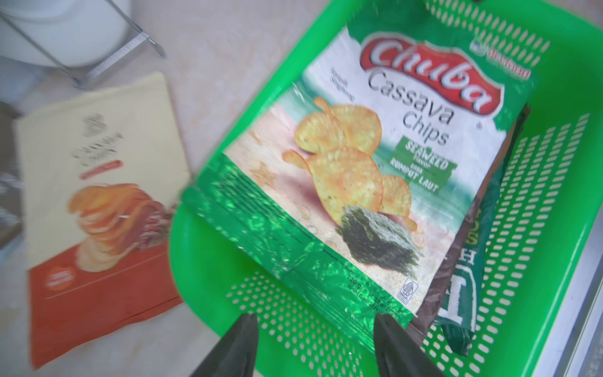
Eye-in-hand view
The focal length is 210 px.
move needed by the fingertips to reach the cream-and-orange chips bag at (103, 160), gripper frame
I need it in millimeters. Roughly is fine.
left by 247 mm / up by 13 mm / forward by 184 mm
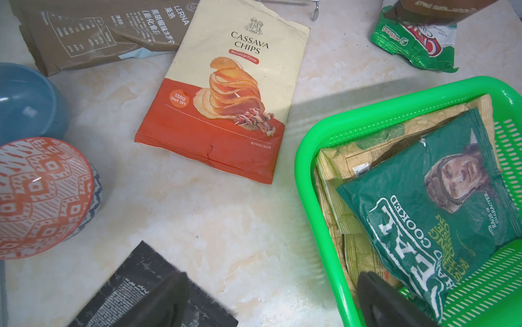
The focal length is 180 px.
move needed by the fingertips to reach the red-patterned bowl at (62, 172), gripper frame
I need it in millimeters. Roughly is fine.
left by 213 mm / up by 3 mm / forward by 107 mm
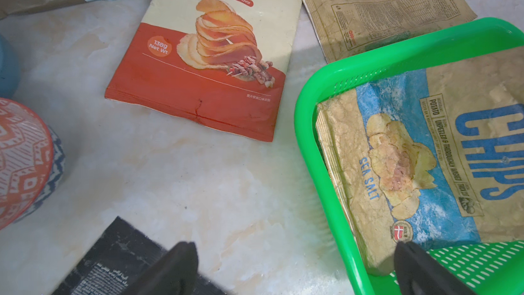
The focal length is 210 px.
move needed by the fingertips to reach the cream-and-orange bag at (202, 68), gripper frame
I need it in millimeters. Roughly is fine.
left by 108 mm / up by 27 mm / forward by 207 mm
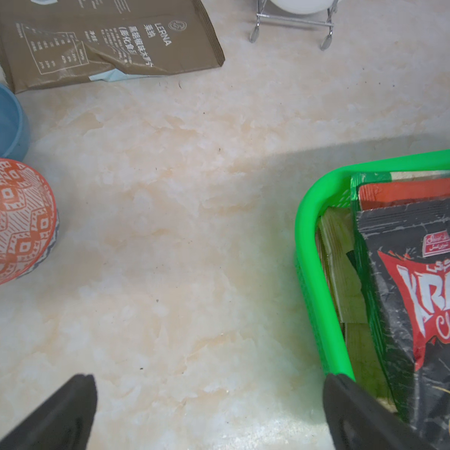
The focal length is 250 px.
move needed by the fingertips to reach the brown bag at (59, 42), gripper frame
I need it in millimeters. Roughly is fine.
left by 173 mm / up by 148 mm / forward by 311 mm
